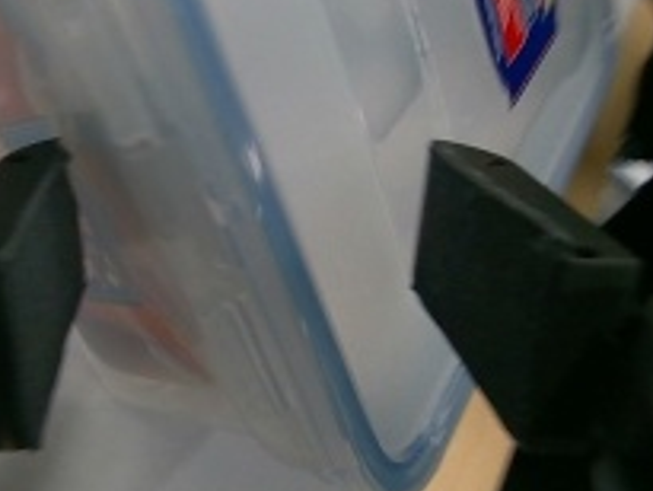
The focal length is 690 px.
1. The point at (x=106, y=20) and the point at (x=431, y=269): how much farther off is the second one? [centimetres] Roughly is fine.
3
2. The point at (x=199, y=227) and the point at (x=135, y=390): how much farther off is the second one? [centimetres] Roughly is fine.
6
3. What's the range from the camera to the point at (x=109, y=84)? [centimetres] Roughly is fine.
8
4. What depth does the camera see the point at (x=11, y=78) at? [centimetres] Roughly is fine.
9
